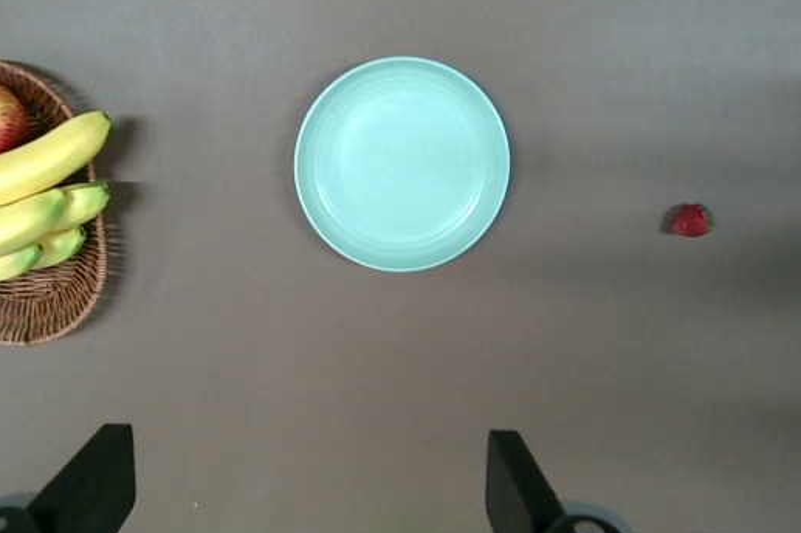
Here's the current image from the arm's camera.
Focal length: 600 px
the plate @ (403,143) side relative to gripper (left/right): right
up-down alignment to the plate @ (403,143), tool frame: up 4 in
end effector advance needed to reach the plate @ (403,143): 16 in
